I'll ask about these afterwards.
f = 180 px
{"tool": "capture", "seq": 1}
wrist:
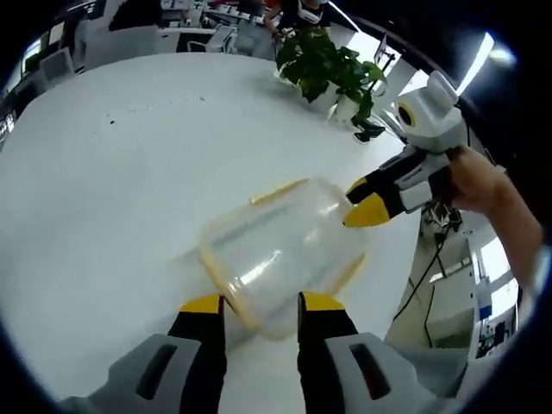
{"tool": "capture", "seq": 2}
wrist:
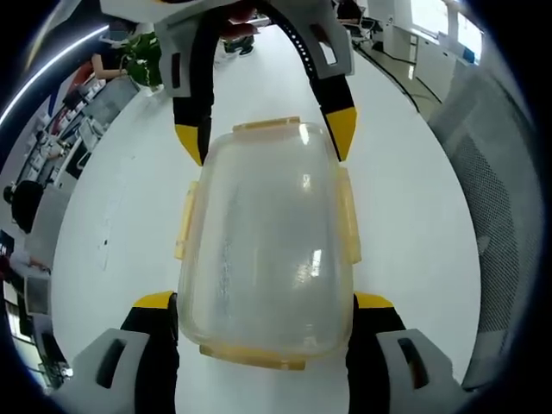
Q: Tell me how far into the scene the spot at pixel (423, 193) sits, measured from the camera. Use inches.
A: 6.4 inches
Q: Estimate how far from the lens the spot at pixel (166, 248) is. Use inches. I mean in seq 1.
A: 6.6 inches
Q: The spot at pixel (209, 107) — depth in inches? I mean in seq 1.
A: 12.7 inches
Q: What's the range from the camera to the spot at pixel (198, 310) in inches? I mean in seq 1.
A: 3.3 inches
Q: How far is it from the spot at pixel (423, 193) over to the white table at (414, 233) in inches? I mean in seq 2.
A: 2.2 inches
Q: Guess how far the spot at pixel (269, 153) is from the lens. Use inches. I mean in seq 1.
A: 12.1 inches
